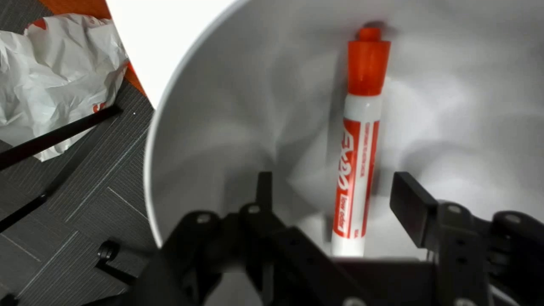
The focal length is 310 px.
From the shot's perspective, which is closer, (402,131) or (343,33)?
(343,33)

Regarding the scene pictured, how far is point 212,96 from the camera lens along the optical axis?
0.117 meters

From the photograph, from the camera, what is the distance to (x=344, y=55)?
149 mm

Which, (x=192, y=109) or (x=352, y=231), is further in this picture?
(x=352, y=231)

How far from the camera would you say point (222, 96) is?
12.3cm

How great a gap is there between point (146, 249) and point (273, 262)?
1.187m

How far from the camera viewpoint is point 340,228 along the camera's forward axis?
0.173 metres

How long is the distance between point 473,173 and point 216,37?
0.477 feet

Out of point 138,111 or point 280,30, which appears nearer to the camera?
point 280,30

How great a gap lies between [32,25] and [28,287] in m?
1.112

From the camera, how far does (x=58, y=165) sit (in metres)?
1.041

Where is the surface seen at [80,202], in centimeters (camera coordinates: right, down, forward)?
(-67.7, 16.9, 109.0)

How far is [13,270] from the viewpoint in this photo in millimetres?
1233

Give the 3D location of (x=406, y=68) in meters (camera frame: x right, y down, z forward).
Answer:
(0.064, -0.042, 0.152)

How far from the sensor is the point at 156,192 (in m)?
0.114

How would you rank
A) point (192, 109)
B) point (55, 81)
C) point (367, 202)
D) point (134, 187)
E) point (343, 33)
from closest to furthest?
point (192, 109), point (343, 33), point (367, 202), point (55, 81), point (134, 187)

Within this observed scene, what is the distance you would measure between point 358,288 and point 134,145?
1.032m

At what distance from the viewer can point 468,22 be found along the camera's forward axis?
118 millimetres

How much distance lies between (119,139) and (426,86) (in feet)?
3.311

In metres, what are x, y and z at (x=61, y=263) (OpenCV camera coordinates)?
(-0.818, 0.422, 1.200)

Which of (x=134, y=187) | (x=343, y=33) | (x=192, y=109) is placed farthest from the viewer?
(x=134, y=187)

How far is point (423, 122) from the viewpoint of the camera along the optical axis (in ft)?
0.533

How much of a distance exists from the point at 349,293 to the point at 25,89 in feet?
2.761
